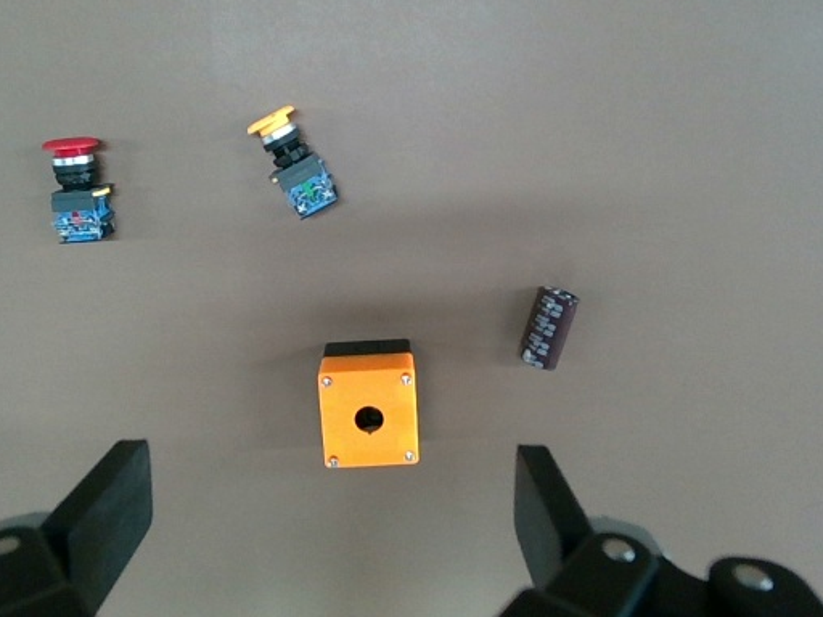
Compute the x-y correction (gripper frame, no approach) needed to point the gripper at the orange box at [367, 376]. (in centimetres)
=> Right 0.4cm; down 8.0cm
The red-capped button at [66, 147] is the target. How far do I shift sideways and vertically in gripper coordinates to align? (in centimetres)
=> Left 21.8cm; up 8.9cm
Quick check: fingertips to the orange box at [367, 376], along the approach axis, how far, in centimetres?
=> 28.9cm
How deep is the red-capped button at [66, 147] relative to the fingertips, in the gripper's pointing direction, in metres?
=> 0.308m
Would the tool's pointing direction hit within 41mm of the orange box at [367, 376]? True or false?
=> False
